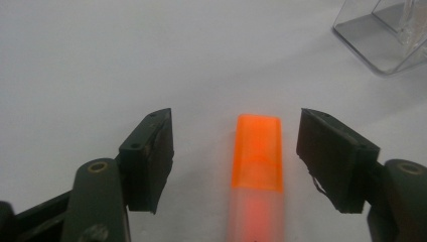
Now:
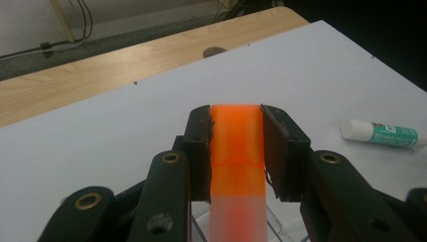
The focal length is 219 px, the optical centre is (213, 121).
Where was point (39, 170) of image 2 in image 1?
out of view
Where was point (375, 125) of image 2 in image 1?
out of view
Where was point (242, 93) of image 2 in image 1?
out of view
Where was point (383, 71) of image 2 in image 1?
out of view
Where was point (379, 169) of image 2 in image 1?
out of view
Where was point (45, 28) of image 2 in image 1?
out of view
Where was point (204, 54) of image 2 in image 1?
out of view
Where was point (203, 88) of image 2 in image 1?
out of view
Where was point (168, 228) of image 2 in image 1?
on the gripper
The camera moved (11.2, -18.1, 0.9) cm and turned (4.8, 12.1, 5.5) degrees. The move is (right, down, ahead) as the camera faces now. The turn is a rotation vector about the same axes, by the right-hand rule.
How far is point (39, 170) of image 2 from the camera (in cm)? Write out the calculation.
In image 1: out of view, so can't triangulate
Depth: about 22.0 cm
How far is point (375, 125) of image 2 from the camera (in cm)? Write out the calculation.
In image 1: out of view, so can't triangulate
Depth: about 27.0 cm
